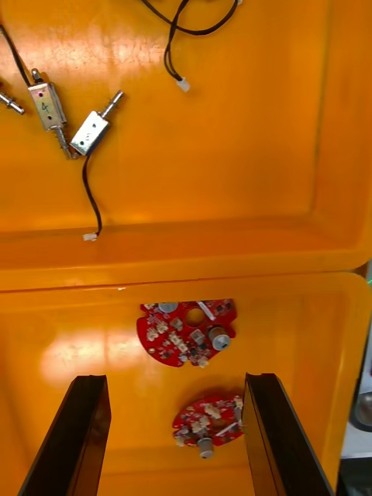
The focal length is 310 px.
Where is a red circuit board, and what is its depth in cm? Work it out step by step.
Location: (173, 338)
Opposite edges: (139, 337), (234, 332)
Size in pixels = sqrt((234 - 139)^2 + (337 - 332)^2) = 95 px
Real size: about 8.9 cm
Depth = focal length * real size / size in pixels = 310 * 8.9 / 95 = 29.0 cm
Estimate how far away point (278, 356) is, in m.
0.306
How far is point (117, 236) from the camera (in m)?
0.237
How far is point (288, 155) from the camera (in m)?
0.237
